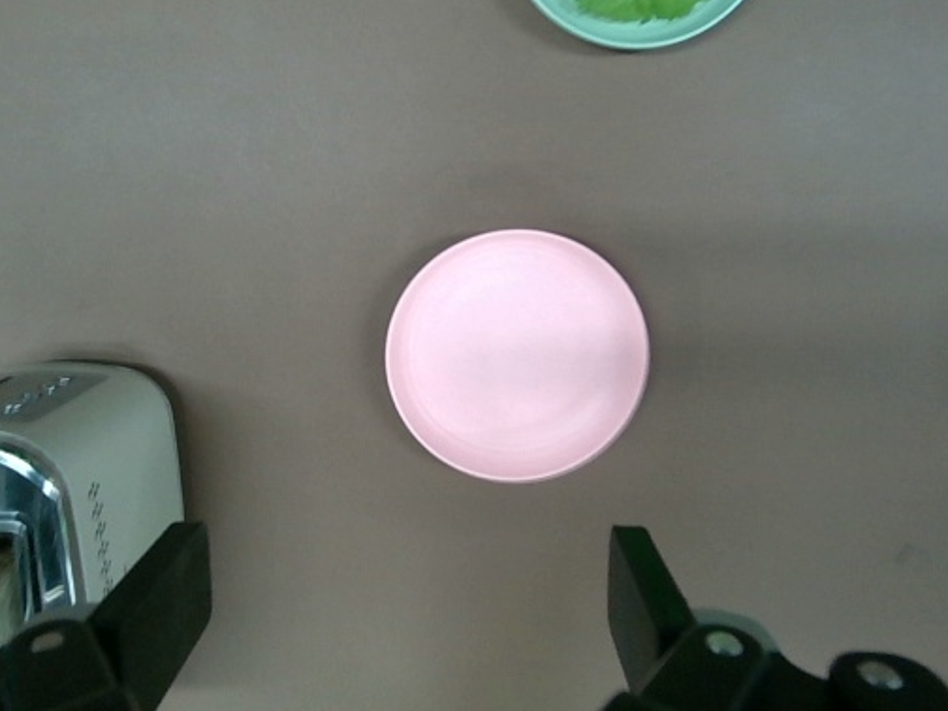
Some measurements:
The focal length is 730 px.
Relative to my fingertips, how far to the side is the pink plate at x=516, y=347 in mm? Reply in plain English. Maybe 59 mm to the right.
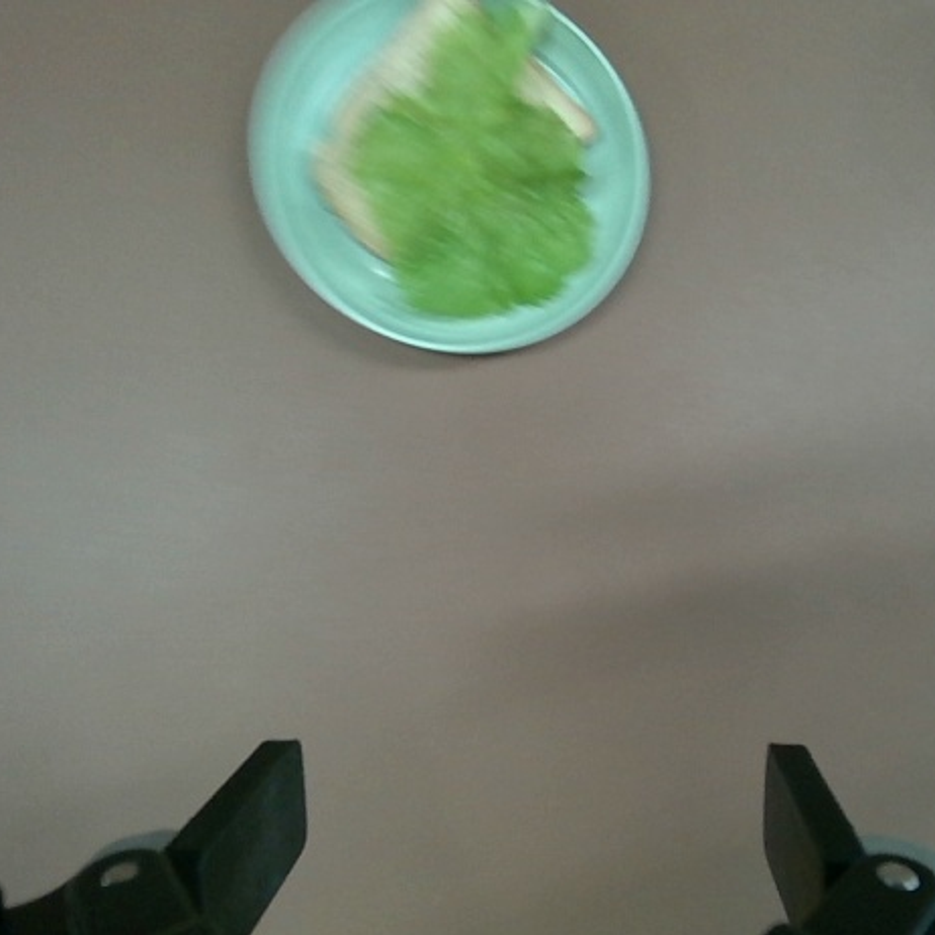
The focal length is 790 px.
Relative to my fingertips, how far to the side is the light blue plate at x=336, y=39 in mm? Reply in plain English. Maybe 117 mm to the left.
